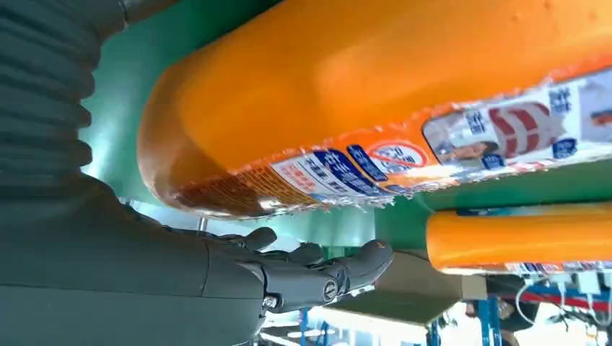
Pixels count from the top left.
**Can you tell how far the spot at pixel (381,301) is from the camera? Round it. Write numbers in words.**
Sixty-one centimetres

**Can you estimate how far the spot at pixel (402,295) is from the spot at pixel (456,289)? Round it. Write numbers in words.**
Eleven centimetres

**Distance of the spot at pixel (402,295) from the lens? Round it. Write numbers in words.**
Sixty-five centimetres

